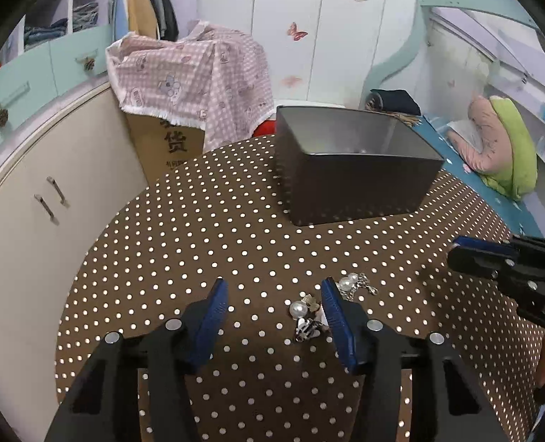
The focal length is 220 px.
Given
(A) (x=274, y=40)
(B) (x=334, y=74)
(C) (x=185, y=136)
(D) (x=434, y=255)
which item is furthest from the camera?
(B) (x=334, y=74)

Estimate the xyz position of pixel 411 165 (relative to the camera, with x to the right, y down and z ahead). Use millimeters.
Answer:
(111, -45, 147)

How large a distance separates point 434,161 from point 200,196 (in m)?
0.216

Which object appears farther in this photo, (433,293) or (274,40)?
(274,40)

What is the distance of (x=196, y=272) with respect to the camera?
0.149 metres

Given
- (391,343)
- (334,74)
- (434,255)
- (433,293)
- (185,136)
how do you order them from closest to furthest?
(391,343) < (433,293) < (434,255) < (185,136) < (334,74)

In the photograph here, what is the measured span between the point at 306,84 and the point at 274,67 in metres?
0.246

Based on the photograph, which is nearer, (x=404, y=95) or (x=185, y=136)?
(x=185, y=136)

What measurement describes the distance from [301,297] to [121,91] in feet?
3.002

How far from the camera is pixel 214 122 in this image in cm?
65.3

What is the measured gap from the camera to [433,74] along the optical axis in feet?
3.344

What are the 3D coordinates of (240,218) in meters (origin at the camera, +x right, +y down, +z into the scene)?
(-0.027, -0.002, 0.185)

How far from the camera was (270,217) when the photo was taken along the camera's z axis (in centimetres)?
18.7

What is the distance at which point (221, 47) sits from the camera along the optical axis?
0.556 meters

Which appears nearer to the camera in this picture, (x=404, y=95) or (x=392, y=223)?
(x=392, y=223)

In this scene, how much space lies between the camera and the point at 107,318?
116mm

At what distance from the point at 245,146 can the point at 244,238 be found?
0.145 meters

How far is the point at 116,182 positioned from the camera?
740 mm

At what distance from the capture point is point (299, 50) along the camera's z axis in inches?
42.71

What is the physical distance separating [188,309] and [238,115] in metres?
0.878

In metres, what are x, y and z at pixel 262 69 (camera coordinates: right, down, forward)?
(-0.060, -0.872, 1.043)

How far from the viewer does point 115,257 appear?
152 millimetres

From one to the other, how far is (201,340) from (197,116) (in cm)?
73.9
